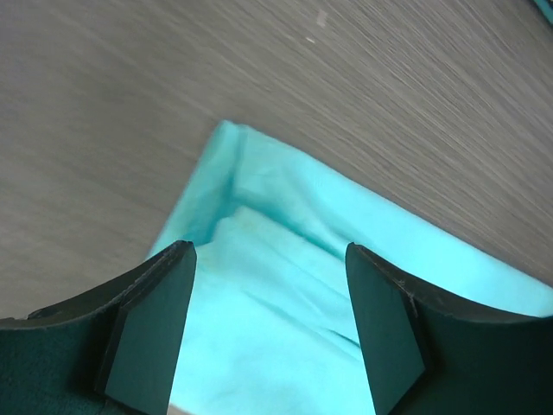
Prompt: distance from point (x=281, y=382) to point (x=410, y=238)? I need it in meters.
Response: 0.157 m

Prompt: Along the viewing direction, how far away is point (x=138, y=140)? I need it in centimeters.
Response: 21.2 cm

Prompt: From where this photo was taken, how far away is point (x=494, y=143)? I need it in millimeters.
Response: 302 mm

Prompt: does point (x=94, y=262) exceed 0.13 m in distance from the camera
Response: Yep

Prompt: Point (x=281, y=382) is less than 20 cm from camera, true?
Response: Nope

